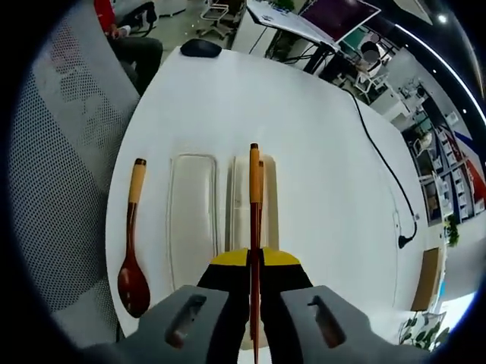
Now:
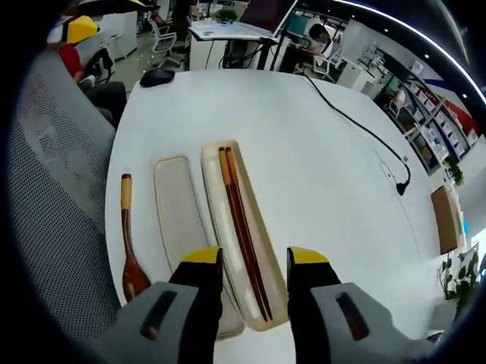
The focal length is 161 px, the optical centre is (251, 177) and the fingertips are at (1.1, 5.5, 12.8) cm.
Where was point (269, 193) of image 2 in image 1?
[290, 223]
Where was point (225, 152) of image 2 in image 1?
[258, 166]
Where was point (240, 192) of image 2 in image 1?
[261, 214]
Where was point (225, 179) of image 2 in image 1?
[251, 197]
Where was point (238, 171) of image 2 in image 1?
[266, 192]
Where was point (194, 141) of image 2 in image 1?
[226, 140]
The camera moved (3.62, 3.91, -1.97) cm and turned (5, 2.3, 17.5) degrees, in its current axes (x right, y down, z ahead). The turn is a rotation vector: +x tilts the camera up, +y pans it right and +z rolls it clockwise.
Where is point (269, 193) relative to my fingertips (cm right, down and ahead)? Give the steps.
In image 1: (290, 223)
Lens distortion: small
Corrected for the turn = (290, 223) rotated by (-5, -2.3, -17.5) degrees = (299, 225)
Shift in y = 225 − 193 = 32 px
Pixels from centre = 225 − 177 = 48 px
Depth = (focal length × move down − pixels from centre × move ahead) ÷ shift = (161 × 3.91 − 48 × (-1.97)) ÷ 32 = (629.51 − (-94.56)) ÷ 32 = 724.07 ÷ 32 = 22.6 cm
Right of the camera ≈ 2.7 cm
Down from the camera ≈ 2.3 cm
From the fingertips = (right, down, depth) − fingertips = (2.7, 2.3, 22.6) − (1.1, 5.5, 12.8) = (1.6, -3.2, 9.8) cm
If I closed now, would that point be between the fingertips? no
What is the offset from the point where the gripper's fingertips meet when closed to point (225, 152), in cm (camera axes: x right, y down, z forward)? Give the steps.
In image 1: (258, 166)
Lens distortion: small
Corrected for the turn = (258, 166) rotated by (-5, -2.3, -17.5) degrees = (250, 179)
Shift in y = 179 − 152 = 27 px
Pixels from centre = 179 − 177 = 2 px
Depth = (focal length × move down − pixels from centre × move ahead) ÷ shift = (161 × 3.91 − 2 × (-1.97)) ÷ 27 = (629.51 − (-3.94)) ÷ 27 = 633.45 ÷ 27 = 23.5 cm
Right of the camera ≈ -3.8 cm
Down from the camera ≈ -3.8 cm
From the fingertips = (right, down, depth) − fingertips = (-3.8, -3.8, 23.5) − (1.1, 5.5, 12.8) = (-4.9, -9.3, 10.7) cm
If I closed now, would that point be between the fingertips? no
